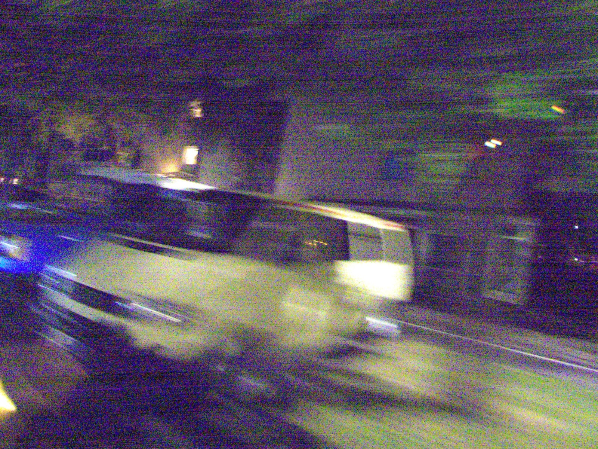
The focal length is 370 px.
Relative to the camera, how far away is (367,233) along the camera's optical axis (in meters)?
5.11

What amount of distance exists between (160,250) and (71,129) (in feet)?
62.7

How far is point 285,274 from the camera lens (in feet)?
11.1

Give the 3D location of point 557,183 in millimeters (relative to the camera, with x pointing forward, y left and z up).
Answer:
(2975, -2148, 329)

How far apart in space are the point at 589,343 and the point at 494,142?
7.81 metres

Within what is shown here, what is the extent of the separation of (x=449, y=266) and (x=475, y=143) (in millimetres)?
11623

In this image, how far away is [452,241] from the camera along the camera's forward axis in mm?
13744

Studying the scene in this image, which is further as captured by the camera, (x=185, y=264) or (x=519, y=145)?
(x=519, y=145)

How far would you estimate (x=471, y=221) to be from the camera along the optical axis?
307cm

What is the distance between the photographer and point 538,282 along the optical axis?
19395mm

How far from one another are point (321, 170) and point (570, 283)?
14871 millimetres

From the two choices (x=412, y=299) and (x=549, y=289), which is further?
(x=549, y=289)

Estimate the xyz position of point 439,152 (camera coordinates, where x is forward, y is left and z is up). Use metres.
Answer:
(5.03, -1.95, 0.96)

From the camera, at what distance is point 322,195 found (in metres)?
16.6

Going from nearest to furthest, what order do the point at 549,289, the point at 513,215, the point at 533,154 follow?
1. the point at 533,154
2. the point at 513,215
3. the point at 549,289

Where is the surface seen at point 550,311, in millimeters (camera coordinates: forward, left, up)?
(13741, -9741, -3219)

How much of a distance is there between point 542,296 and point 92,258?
1879cm

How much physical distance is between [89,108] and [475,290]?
11583 millimetres

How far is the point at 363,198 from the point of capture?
15.5m

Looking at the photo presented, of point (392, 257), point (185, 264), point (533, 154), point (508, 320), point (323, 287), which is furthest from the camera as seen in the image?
point (508, 320)

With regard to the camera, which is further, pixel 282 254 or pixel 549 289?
pixel 549 289

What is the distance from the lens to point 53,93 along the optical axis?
1055 cm

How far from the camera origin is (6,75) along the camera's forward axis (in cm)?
710
